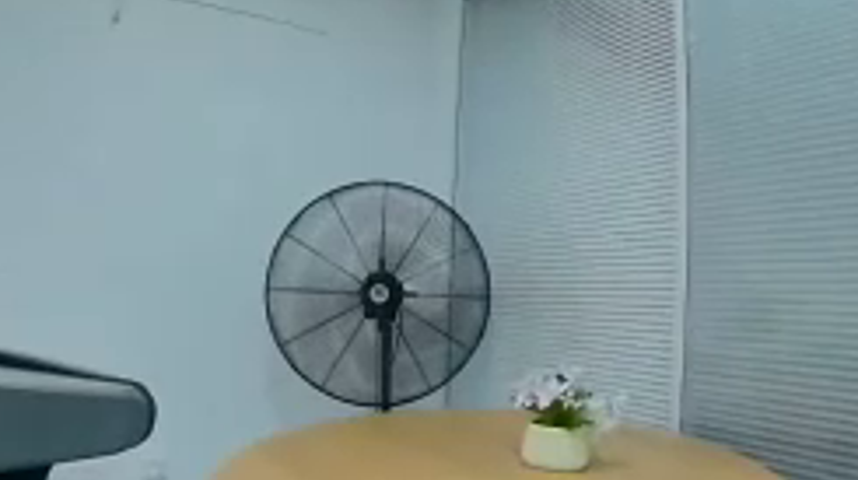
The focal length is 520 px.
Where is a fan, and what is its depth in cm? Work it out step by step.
Pixel: (376, 289)
Endpoints: (267, 296), (488, 296)
Apparent size = 488 - 267 = 221 px
Real size ~ 76.6 cm
Depth = focal length * real size / apparent size = 520 * 76.6 / 221 = 180.2 cm
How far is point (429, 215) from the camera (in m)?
1.862
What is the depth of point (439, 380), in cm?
193.7
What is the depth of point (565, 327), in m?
1.625
